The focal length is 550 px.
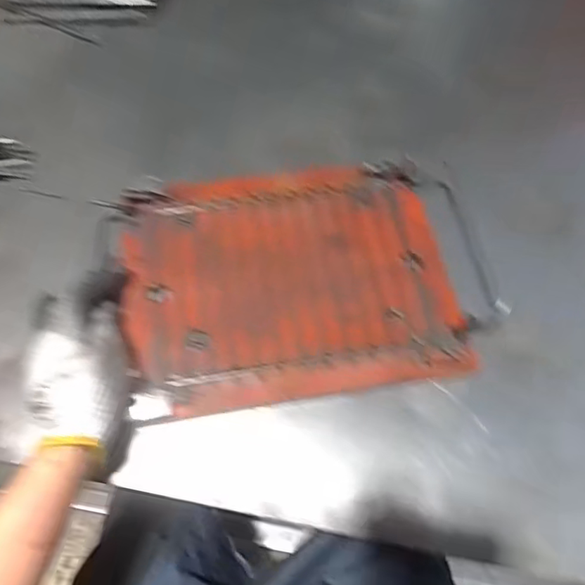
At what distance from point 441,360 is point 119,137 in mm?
430

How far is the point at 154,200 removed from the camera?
21.86 inches

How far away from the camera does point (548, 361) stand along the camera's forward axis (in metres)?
0.499

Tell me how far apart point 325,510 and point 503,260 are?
28.9 centimetres

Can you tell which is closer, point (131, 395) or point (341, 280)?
point (131, 395)

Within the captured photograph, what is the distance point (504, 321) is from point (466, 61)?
339 mm

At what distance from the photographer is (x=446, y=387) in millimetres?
483

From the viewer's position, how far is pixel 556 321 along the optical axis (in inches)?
20.03

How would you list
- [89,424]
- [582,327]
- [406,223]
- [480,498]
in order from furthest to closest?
1. [406,223]
2. [582,327]
3. [480,498]
4. [89,424]

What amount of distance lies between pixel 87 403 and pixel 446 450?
0.947ft

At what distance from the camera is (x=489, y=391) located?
486 mm

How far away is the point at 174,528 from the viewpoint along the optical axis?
0.585m

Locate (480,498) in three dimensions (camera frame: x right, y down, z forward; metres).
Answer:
(0.151, 0.166, 0.446)

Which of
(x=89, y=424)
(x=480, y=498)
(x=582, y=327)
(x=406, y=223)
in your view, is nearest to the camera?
(x=89, y=424)

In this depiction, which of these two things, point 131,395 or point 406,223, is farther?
point 406,223

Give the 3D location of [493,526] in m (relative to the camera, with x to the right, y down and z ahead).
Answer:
(0.158, 0.183, 0.435)

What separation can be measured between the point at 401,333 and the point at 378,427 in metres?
0.085

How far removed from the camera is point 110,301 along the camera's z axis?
0.489 m

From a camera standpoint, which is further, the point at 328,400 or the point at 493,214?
the point at 493,214

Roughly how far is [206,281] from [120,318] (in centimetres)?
8.4

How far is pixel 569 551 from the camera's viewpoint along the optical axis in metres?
0.426

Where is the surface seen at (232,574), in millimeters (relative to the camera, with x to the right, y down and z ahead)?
(-68, 318, 626)

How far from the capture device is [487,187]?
0.585 metres
